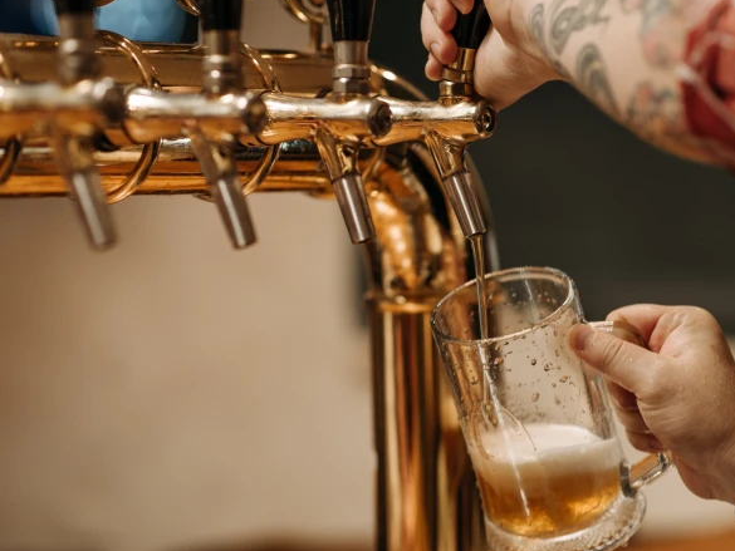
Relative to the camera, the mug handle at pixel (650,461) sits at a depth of 92 cm.
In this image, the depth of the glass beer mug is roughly 88 cm.
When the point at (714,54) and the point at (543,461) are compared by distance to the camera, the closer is the point at (714,54).
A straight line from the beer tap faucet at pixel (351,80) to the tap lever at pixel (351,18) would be 3 cm long.
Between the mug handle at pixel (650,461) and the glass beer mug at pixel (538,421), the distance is 7 cm.
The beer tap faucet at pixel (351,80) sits 81 cm from the camera.
